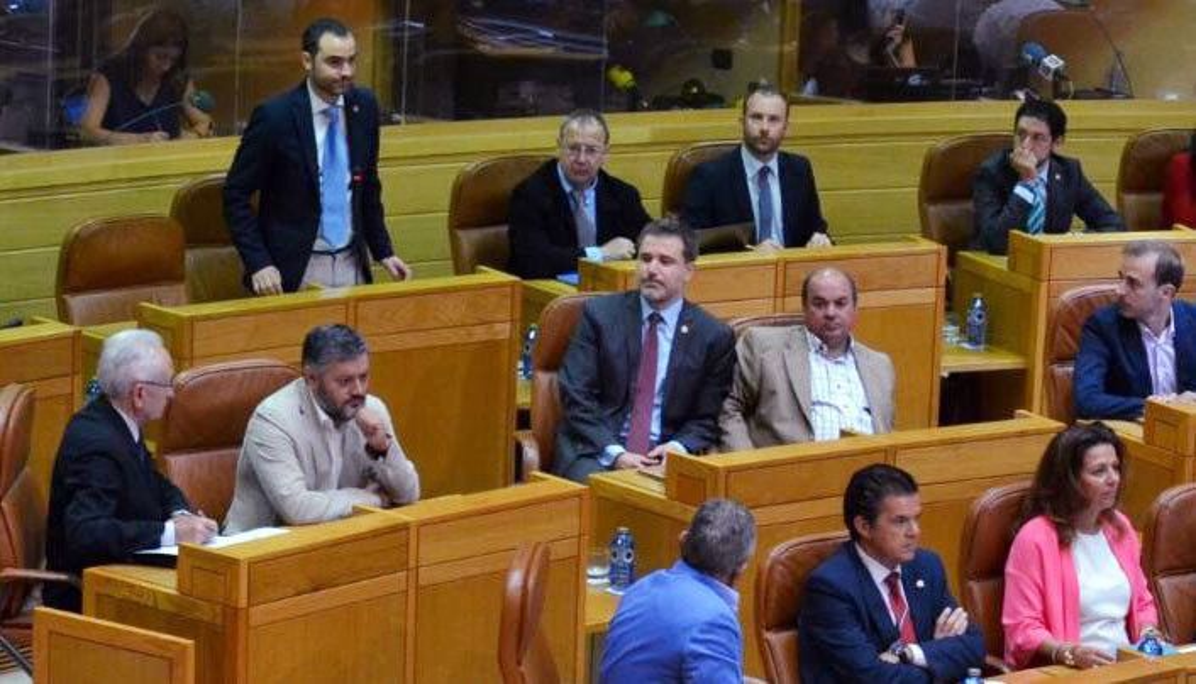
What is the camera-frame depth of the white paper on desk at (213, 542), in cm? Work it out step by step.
Edges: (139, 554), (287, 527)
Physical span parallel to the image plane ≈ 31.0 cm
Apparent span = √((287 − 139)² + (554 − 527)²) = 150 px
Focal length ≈ 4510 px
Depth = focal length × physical span / apparent span = 4510 × 31.0 / 150 = 932.1 cm
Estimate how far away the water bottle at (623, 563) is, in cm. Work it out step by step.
Edges: (623, 526), (621, 592)
Physical span parallel to the image plane ≈ 15.6 cm
Apparent span = √((623 − 621)² + (592 − 526)²) = 66 px
Depth = focal length × physical span / apparent span = 4510 × 15.6 / 66 = 1066.0 cm
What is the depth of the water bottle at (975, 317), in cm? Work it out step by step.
Edges: (977, 293), (975, 349)
Physical span parallel to the image plane ≈ 18.2 cm
Apparent span = √((977 − 975)² + (349 − 293)²) = 56 px
Depth = focal length × physical span / apparent span = 4510 × 18.2 / 56 = 1465.8 cm
